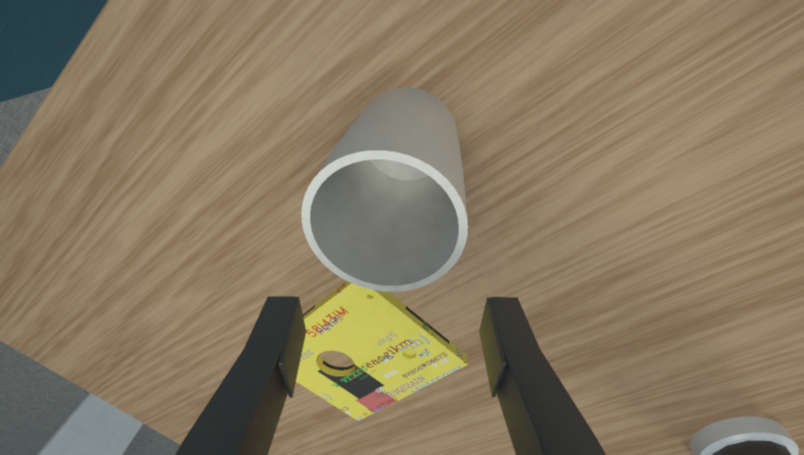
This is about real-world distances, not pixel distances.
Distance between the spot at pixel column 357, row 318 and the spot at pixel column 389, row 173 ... 0.15 meters
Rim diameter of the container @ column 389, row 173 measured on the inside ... 0.07 meters
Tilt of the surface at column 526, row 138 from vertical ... 90°
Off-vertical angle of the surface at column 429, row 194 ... 2°
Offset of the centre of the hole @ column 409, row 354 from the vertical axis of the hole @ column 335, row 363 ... 0.08 meters
